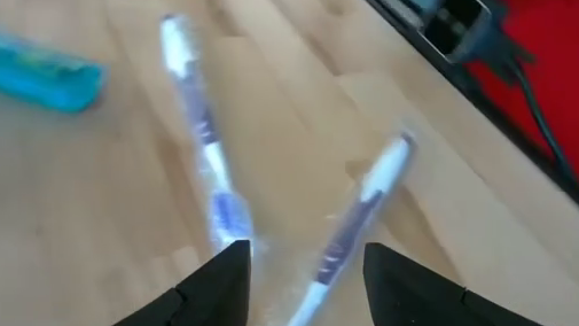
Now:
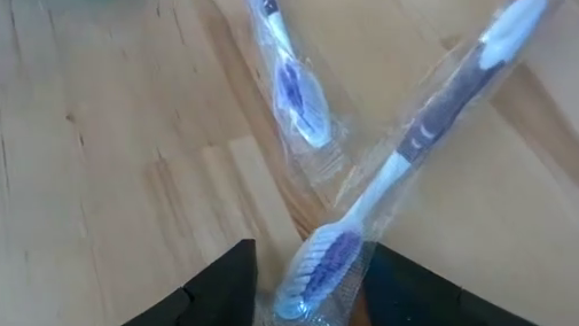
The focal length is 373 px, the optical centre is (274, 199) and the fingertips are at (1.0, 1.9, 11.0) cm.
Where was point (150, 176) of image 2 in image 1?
[106, 283]
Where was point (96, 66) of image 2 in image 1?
[63, 185]
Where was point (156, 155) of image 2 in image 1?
[111, 265]
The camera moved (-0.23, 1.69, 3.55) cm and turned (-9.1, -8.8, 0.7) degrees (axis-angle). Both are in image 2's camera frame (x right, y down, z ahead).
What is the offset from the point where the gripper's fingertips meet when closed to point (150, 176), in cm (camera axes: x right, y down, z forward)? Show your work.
Match in image 1: (106, 283)
Lens distortion: small
Corrected for the turn = (106, 283) rotated by (9.1, 8.8, -0.7) degrees = (174, 221)
Disparity in y = 221 - 176 = 45 px
Pixels from centre = 221 - 199 = 22 px
Depth = (focal length * move down - pixels from centre * move ahead) / disparity = (373 * 1.69 - 22 * 3.55) / 45 = (630.37 - 78.1) / 45 = 552.27 / 45 = 12.3 cm
Right of the camera = (x - centre x) * depth / focal length = (150 - 274) * 12.3 / 373 = -4.1 cm
Down from the camera = (y - centre y) * depth / focal length = (176 - 199) * 12.3 / 373 = -0.8 cm
Offset = (right, down, depth) - fingertips = (-4.1, -0.8, 12.3) - (1.0, 1.9, 11.0) = (-5.1, -2.7, 1.3) cm
Between the fingers? no
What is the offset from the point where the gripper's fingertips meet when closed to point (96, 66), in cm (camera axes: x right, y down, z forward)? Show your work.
Match in image 1: (63, 185)
Lens distortion: small
Corrected for the turn = (63, 185) rotated by (9.1, 8.8, -0.7) degrees = (130, 130)
Disparity in y = 130 - 66 = 64 px
Pixels from centre = 130 - 199 = -69 px
Depth = (focal length * move down - pixels from centre * move ahead) / disparity = (373 * 1.69 - (-69) * 3.55) / 64 = (630.37 - (-244.95)) / 64 = 875.32 / 64 = 13.7 cm
Right of the camera = (x - centre x) * depth / focal length = (96 - 274) * 13.7 / 373 = -6.5 cm
Down from the camera = (y - centre y) * depth / focal length = (66 - 199) * 13.7 / 373 = -4.9 cm
Offset = (right, down, depth) - fingertips = (-6.5, -4.9, 13.7) - (1.0, 1.9, 11.0) = (-7.5, -6.8, 2.7) cm
Between the fingers? no
